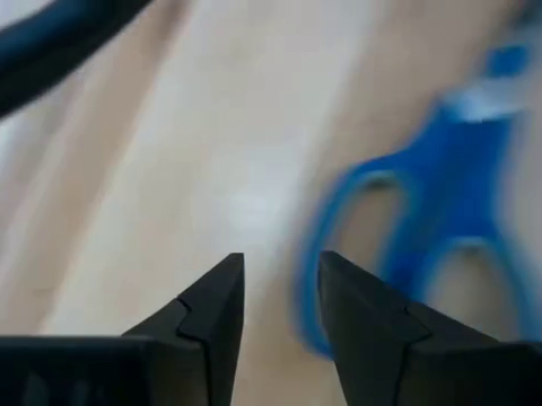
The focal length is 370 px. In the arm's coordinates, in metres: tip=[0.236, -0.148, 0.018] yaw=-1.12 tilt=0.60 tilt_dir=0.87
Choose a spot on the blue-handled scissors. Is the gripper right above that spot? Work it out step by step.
Blue-handled scissors: at (446, 167)
Where the gripper would land: (300, 272)
Error right in the image ≈ 0.054 m
Error up in the image ≈ 0.036 m
Image right, in the arm's axes = (cos(yaw), sin(yaw)) = (cos(-1.12), sin(-1.12)) = (0.436, -0.900)
Image up, in the arm's axes = (-sin(yaw), cos(yaw)) = (0.900, 0.436)
Move = error right × image right + error up × image up = 0.054 × (0.436, -0.900) + 0.036 × (0.900, 0.436) = (0.056, -0.033) m
Target = tip + move = (0.236, -0.148) + (0.056, -0.033) = (0.292, -0.181) m
Length of the move = √(0.056² + (-0.033)²) = 0.065 m
Lined up (within 0.02 m)? 0.065 ≥ 0.02, so no
